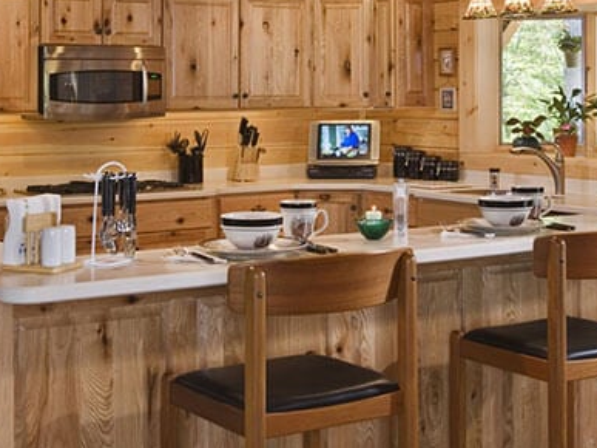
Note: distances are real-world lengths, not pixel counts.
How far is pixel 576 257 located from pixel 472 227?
73cm

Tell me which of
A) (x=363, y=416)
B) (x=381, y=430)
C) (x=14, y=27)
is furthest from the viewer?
(x=14, y=27)

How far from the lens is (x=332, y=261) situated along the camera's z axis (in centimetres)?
288

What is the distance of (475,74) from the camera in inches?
275

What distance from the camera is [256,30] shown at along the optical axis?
7062 mm

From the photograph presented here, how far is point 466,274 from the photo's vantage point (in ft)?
12.4

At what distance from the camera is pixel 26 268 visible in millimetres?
3179

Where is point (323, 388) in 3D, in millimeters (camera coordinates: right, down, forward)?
(62, 407, 2964)

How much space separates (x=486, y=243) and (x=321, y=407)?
95 centimetres

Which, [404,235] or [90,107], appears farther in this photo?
[90,107]

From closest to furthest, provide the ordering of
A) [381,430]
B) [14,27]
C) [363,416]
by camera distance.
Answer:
[363,416] < [381,430] < [14,27]

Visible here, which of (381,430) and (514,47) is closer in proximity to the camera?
(381,430)

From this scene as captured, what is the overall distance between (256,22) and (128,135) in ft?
3.35

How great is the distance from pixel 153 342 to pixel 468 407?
1108 millimetres

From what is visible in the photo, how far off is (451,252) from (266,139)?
418 cm

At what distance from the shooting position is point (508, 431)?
3.85m

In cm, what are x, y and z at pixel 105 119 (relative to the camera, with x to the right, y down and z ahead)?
(-106, -58, 659)

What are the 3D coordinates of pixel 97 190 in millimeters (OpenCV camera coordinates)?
(-587, -99, 3515)

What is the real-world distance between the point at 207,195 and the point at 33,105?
3.50 ft

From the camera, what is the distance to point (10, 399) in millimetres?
3097

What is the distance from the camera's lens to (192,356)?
130 inches

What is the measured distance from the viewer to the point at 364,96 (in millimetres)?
7231

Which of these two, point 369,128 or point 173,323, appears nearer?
point 173,323
